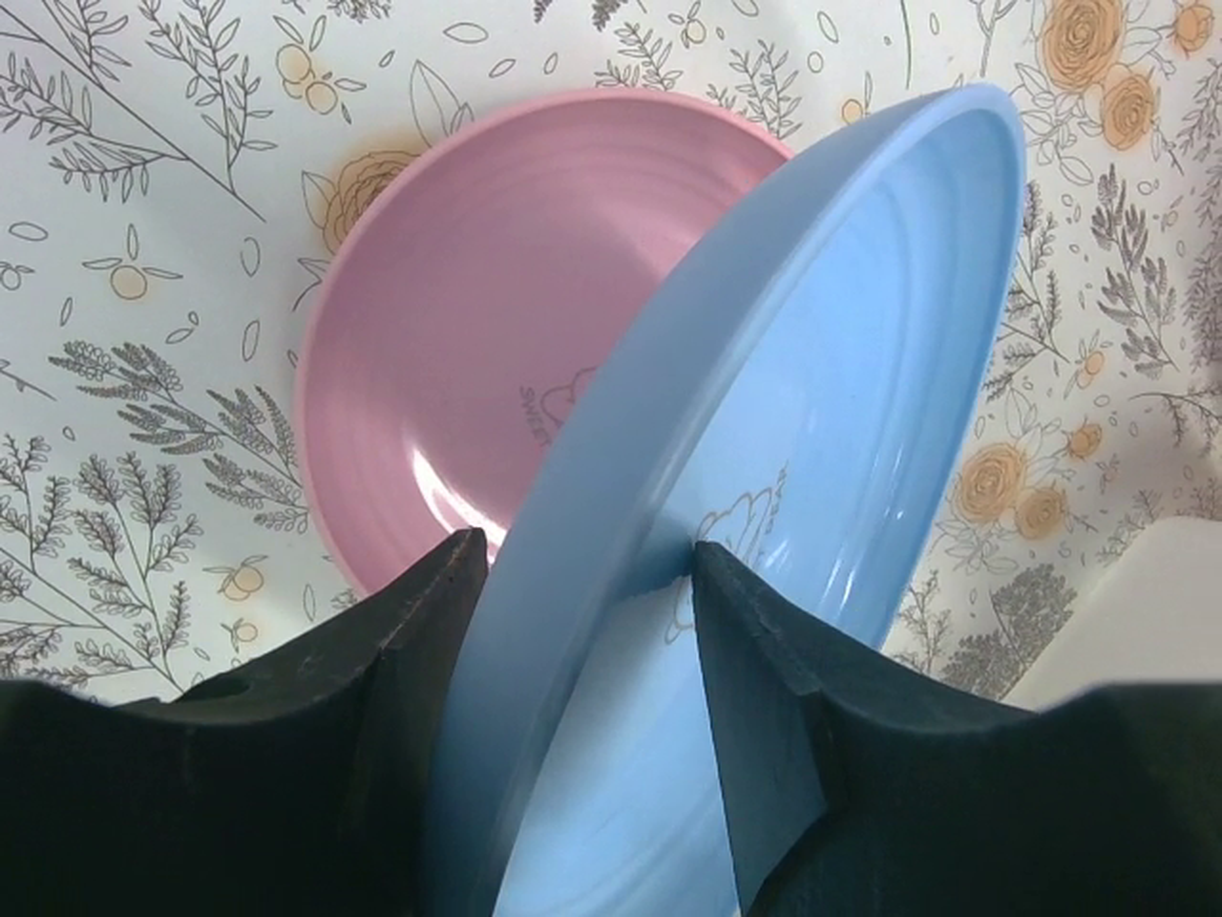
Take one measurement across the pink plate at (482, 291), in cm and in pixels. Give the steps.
Actual size ≈ 16.8 cm
Edges: (321, 529), (645, 92)
Size in pixels = sqrt((645 - 321)^2 + (529 - 92)^2) = 544 px
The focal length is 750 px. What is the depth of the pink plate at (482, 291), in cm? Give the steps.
Distance from the camera = focal length * actual size / size in pixels = 750 * 16.8 / 544 = 23.2 cm
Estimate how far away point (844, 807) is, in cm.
6.3
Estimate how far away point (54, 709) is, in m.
0.038
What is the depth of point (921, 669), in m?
0.368
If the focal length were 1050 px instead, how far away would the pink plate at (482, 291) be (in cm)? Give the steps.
Distance from the camera = focal length * actual size / size in pixels = 1050 * 16.8 / 544 = 32.4 cm
